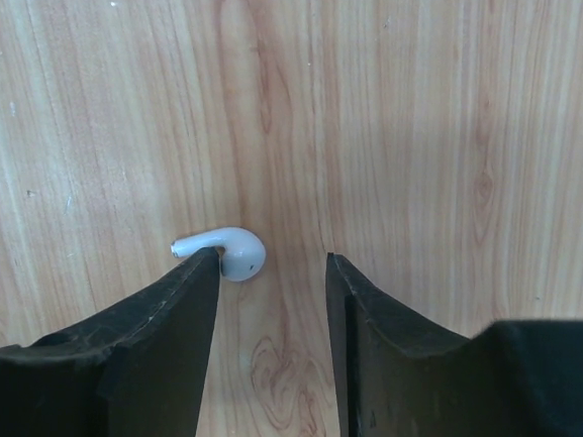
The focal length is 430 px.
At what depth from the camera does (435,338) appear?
0.07 meters

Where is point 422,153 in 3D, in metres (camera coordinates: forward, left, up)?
(0.151, -0.046, 0.023)

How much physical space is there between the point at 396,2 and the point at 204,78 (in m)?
0.07

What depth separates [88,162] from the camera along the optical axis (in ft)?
0.46

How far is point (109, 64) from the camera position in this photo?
0.13 m

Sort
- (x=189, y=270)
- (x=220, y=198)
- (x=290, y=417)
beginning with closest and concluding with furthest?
(x=189, y=270) < (x=220, y=198) < (x=290, y=417)

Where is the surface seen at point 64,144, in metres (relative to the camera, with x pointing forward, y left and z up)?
(0.138, 0.073, 0.024)

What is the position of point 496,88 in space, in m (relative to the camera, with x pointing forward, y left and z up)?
(0.146, -0.070, 0.044)

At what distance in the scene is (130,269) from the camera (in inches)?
6.06

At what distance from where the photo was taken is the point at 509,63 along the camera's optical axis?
14.4 cm

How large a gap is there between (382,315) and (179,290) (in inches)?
2.01

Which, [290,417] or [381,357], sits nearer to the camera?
[381,357]

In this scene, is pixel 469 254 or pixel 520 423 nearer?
pixel 520 423

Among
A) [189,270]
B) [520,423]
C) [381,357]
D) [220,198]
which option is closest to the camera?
[520,423]

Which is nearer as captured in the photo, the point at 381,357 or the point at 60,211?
the point at 381,357

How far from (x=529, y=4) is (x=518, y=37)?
0.01 m

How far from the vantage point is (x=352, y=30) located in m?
0.14

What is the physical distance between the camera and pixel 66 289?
6.05 inches

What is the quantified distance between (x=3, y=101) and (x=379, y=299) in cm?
12.6

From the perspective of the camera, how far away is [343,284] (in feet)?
0.38

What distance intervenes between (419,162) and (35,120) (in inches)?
5.02

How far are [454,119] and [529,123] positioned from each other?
1.11 inches

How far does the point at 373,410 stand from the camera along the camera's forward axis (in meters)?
0.08
